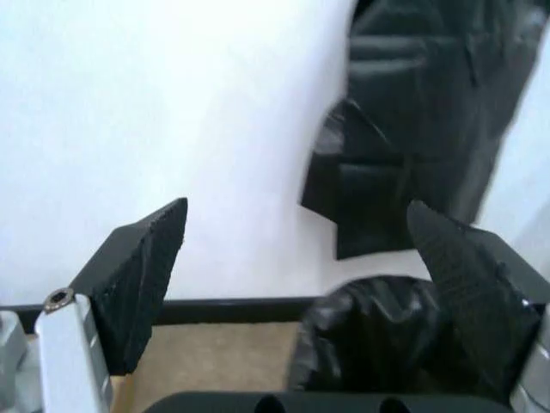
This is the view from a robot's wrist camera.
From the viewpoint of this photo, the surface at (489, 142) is 0.416 m away.
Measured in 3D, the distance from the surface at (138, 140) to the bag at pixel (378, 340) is 0.359 m.
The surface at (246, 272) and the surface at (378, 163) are 0.295 m apart.
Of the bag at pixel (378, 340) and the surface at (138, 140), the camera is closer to the bag at pixel (378, 340).
